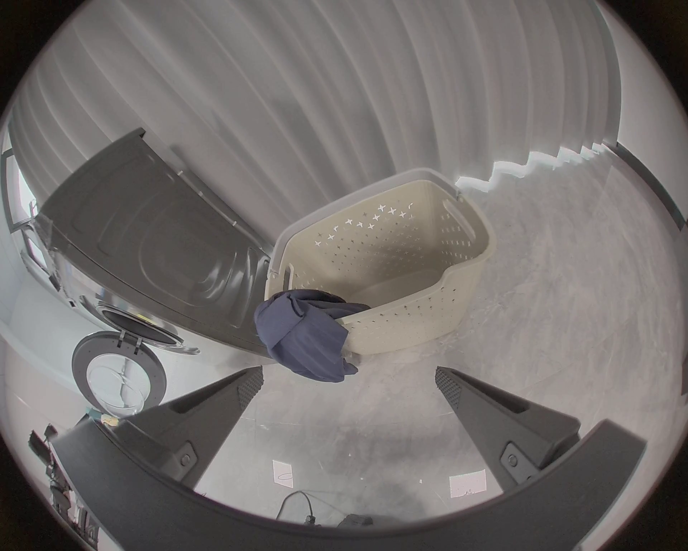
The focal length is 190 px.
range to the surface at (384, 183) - 362 mm
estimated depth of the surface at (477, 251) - 250 mm
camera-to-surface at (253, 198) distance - 706 mm
